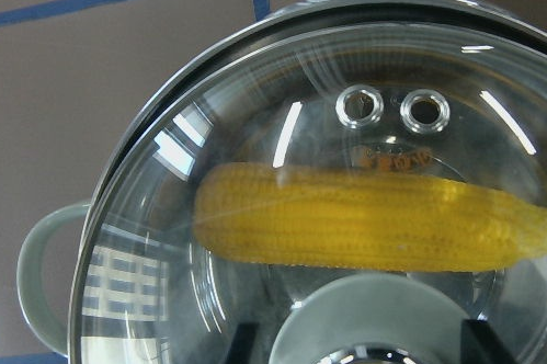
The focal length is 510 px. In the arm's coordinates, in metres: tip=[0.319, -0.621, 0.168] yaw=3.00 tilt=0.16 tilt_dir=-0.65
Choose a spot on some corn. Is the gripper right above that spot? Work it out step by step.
Corn: pixel (295, 215)
Going straight down, the gripper lands at: (359, 345)
Gap right in the image ≈ -0.033 m
Gap up in the image ≈ 0.032 m
Image right, in the arm's axes = (cos(yaw), sin(yaw)) = (cos(3.00), sin(3.00)) = (-0.990, 0.141)
Image up, in the arm's axes = (-sin(yaw), cos(yaw)) = (-0.141, -0.990)
Move = gap right × image right + gap up × image up = -0.033 × (-0.990, 0.141) + 0.032 × (-0.141, -0.990) = (0.028, -0.036) m
New position = tip + move = (0.319, -0.621) + (0.028, -0.036) = (0.347, -0.657) m
Distance to move = √(0.028² + (-0.036)²) = 0.046 m
Lined up (within 0.02 m)? 0.046 ≥ 0.02, so no
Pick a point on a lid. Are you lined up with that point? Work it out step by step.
Lid: pixel (223, 198)
Going straight down, the gripper lands at: (359, 345)
Gap right in the image ≈ -0.066 m
Gap up in the image ≈ 0.039 m
Image right, in the arm's axes = (cos(yaw), sin(yaw)) = (cos(3.00), sin(3.00)) = (-0.990, 0.141)
Image up, in the arm's axes = (-sin(yaw), cos(yaw)) = (-0.141, -0.990)
Move = gap right × image right + gap up × image up = -0.066 × (-0.990, 0.141) + 0.039 × (-0.141, -0.990) = (0.060, -0.048) m
New position = tip + move = (0.319, -0.621) + (0.060, -0.048) = (0.379, -0.669) m
Distance to move = √(0.060² + (-0.048)²) = 0.077 m
Lined up (within 0.02 m)? 0.077 ≥ 0.02, so no
